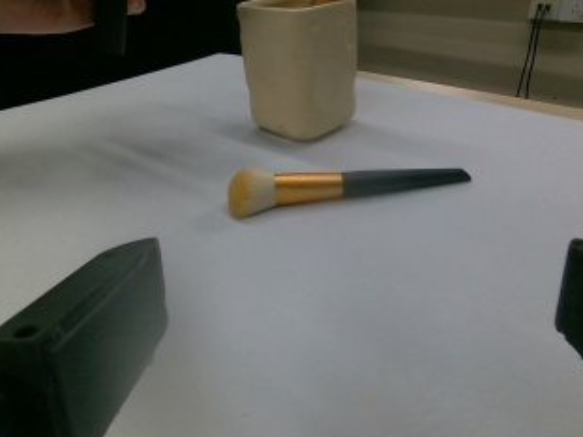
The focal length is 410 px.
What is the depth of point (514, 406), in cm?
15.5
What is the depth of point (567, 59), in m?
1.27
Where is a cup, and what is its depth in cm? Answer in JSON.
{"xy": [298, 32], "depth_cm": 30.5}
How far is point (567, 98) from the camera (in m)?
1.32
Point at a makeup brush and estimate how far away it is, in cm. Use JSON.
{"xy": [261, 192], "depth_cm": 26.4}
